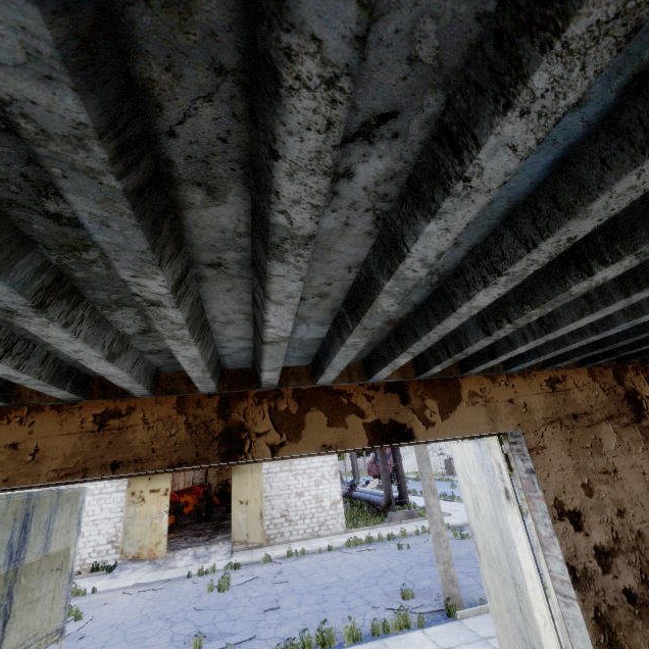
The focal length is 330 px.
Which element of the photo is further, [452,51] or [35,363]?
[35,363]

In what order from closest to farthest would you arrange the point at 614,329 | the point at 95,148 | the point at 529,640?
the point at 95,148 → the point at 614,329 → the point at 529,640

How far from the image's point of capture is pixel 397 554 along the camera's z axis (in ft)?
45.1

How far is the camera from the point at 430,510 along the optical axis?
9334 millimetres

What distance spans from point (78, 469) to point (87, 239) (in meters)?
2.27

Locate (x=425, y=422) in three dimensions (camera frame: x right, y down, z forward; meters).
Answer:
(1.01, 0.99, 3.27)

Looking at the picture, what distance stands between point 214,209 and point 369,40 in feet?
2.23

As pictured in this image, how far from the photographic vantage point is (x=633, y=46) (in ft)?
2.66

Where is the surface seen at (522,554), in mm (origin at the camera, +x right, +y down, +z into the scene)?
(2149, 2493, 3533)

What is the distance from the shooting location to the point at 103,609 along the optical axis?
11433mm

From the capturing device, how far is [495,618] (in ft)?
16.6

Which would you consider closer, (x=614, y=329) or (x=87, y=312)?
(x=87, y=312)

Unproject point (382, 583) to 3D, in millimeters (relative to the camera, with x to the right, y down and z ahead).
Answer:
(1923, 8627, 10857)

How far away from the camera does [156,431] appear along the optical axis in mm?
2787

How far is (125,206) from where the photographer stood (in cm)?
88

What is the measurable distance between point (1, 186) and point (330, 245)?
3.55ft

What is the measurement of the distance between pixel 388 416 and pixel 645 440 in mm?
3039

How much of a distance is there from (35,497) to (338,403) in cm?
397

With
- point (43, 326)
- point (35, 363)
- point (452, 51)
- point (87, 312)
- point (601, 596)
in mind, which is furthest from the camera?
point (601, 596)

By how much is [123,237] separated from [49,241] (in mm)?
460

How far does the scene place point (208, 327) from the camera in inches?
79.2

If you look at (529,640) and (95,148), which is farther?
(529,640)

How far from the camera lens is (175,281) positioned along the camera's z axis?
1309 mm
